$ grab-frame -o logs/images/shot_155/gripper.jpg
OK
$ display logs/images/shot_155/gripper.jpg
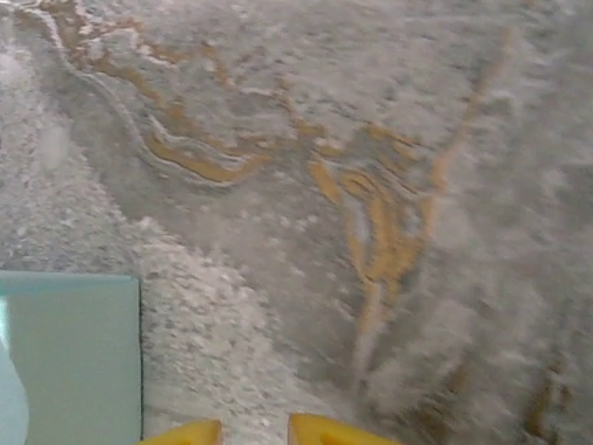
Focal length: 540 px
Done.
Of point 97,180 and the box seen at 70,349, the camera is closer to the box seen at 70,349.
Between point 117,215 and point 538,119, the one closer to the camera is point 538,119.
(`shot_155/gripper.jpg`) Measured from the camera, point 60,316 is 10.2 cm away.
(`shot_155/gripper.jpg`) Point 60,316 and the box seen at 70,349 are 0.8 cm apart.
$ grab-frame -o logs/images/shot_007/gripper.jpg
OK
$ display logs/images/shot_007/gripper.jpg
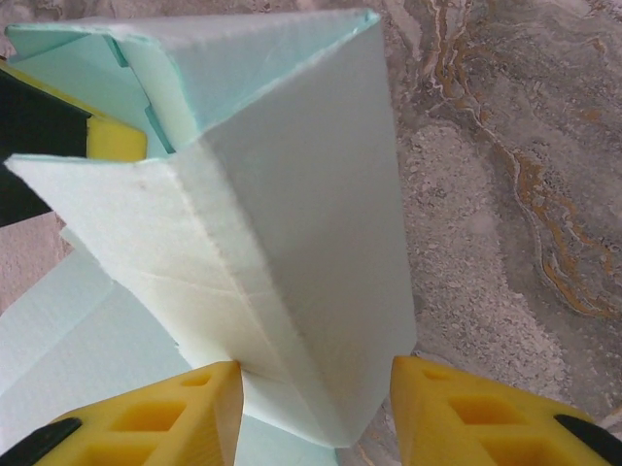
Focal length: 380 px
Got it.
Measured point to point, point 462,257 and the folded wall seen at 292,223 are 15.1 cm apart.
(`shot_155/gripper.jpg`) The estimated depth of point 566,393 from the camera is 8.9 cm.
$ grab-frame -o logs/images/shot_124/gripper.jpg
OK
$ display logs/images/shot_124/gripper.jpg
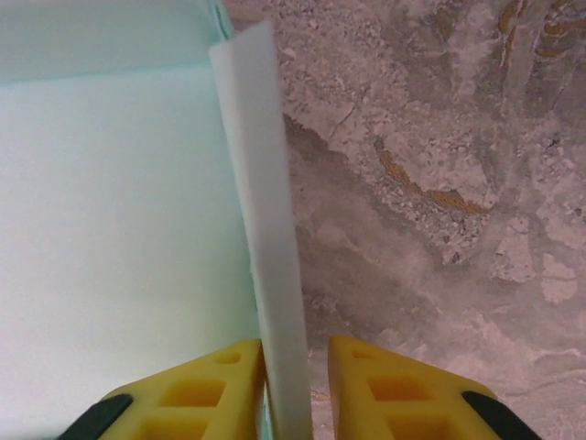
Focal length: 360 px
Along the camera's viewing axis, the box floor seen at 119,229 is 9.5 cm out.
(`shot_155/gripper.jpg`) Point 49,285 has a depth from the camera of 10.1 cm.
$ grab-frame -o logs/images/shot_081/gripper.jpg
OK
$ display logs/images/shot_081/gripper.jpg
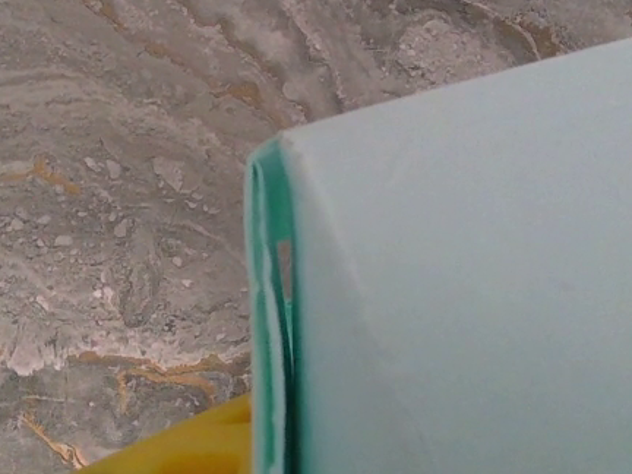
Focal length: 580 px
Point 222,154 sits 17.2 cm from the camera.
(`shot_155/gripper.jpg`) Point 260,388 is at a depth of 11.3 cm.
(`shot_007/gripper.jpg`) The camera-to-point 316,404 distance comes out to 9.8 cm.
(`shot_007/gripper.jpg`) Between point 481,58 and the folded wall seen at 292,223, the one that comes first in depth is the folded wall seen at 292,223.
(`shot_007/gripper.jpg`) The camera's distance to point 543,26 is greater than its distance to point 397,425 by 11.6 cm.
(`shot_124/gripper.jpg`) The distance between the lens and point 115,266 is 9.7 cm.
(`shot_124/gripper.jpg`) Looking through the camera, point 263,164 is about 6.7 cm away.
